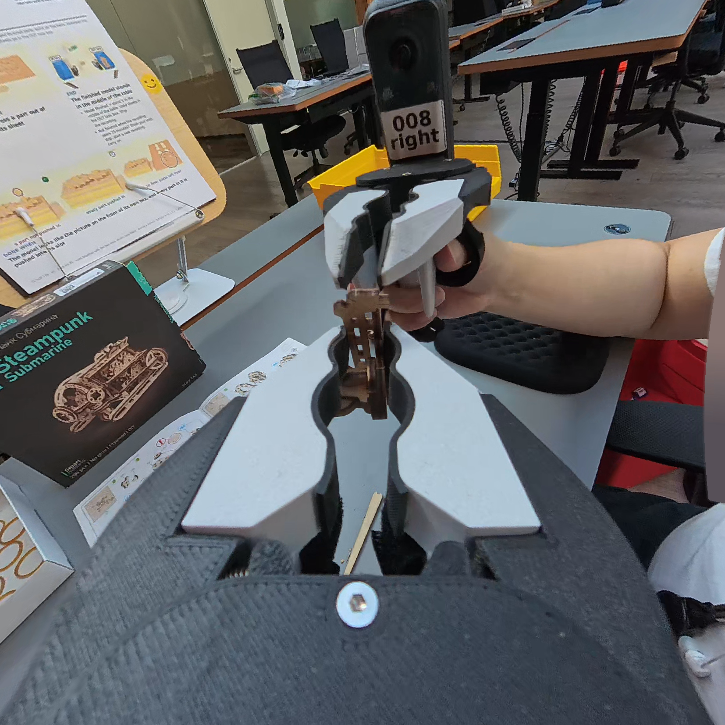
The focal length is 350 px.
**Distance of the spot at pixel column 261, row 152 relative to the spot at pixel column 22, row 64 in inches? A rough figure will do.**
195 inches

**From this vantage point, how far off is the spot at pixel column 22, row 64 in inches? A rough figure will do.**
16 inches

**I'm trying to figure out if the spot at pixel column 289, row 186 or the spot at pixel column 316, row 428 is closer to the camera. Which?**
The spot at pixel column 316, row 428

**From where the camera sits, does the spot at pixel column 651, row 43 lie nearer than the spot at pixel column 261, row 152?**
Yes

**If I drew a straight line from the spot at pixel column 304, row 234 to the spot at pixel column 651, row 43, how long would it be in inches? A rough figure will do.**
53 inches

**What distance separates the spot at pixel column 520, row 453 from the spot at pixel column 289, row 186 in inches? A rough figure will do.**
112 inches

**What is the distance between the camera and the spot at pixel column 520, row 453 in inches? A rough figure will do.**
3 inches

**What's the camera's distance to the spot at pixel column 304, row 234 in inches? A rough figure will do.**
29 inches

